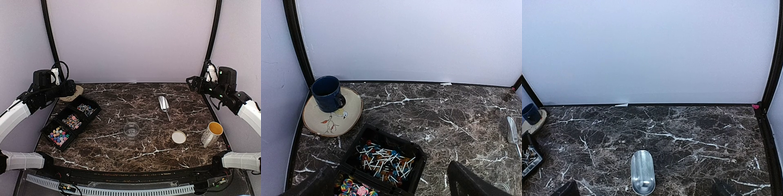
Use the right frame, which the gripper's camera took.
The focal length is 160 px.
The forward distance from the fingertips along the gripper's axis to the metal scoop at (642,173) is 20.7 cm.
